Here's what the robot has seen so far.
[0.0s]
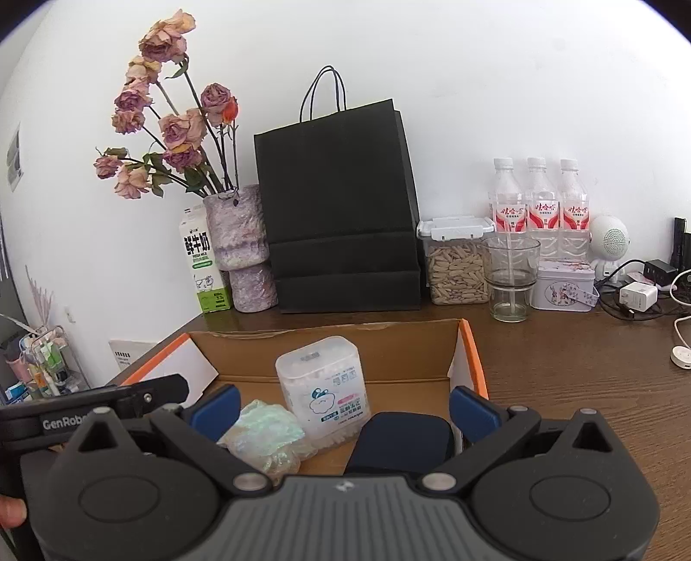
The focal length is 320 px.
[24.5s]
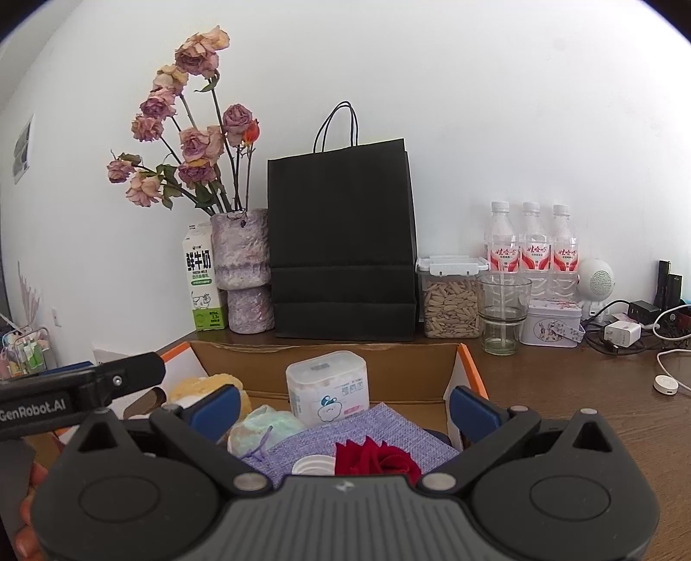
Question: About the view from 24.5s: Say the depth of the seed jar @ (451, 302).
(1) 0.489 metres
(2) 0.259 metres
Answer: 1

